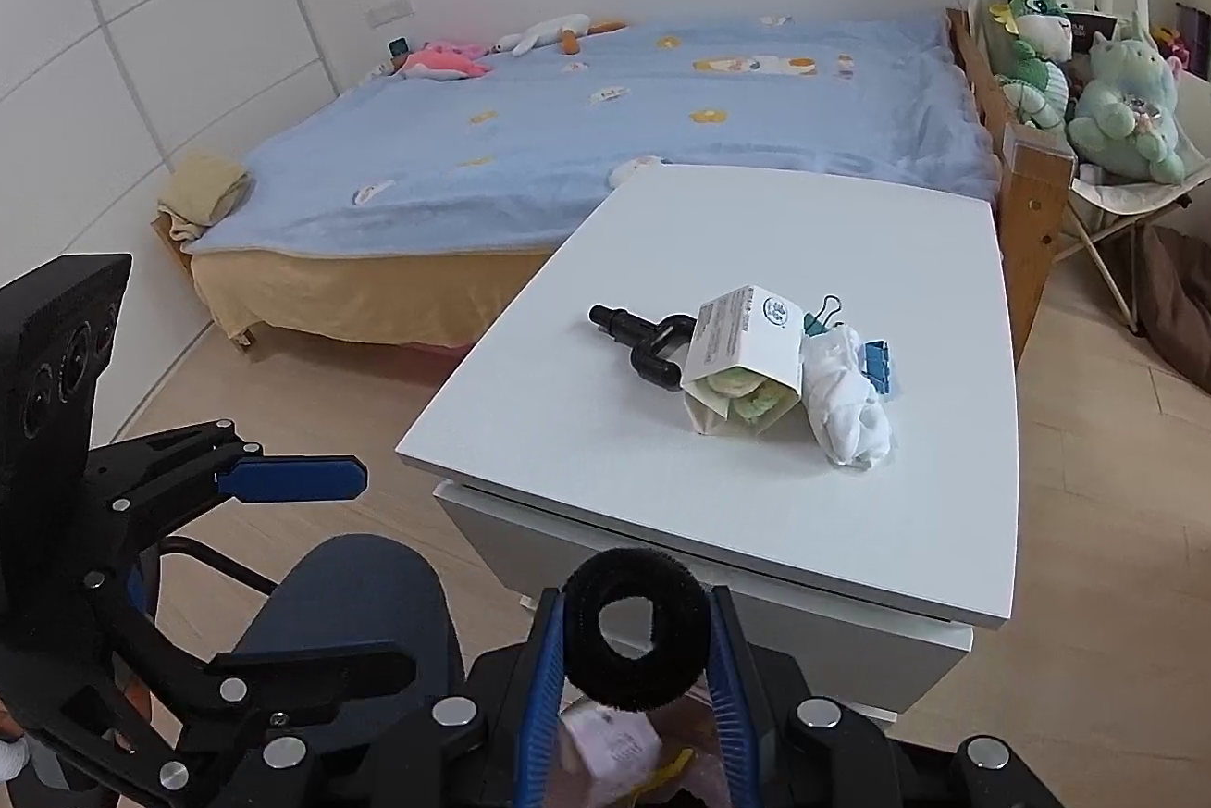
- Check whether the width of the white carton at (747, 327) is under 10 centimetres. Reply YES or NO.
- YES
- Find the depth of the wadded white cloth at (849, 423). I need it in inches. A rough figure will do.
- Roughly 10 inches
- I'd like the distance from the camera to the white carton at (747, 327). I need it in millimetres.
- Roughly 267 millimetres
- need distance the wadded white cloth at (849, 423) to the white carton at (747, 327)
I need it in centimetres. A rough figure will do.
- Roughly 7 centimetres
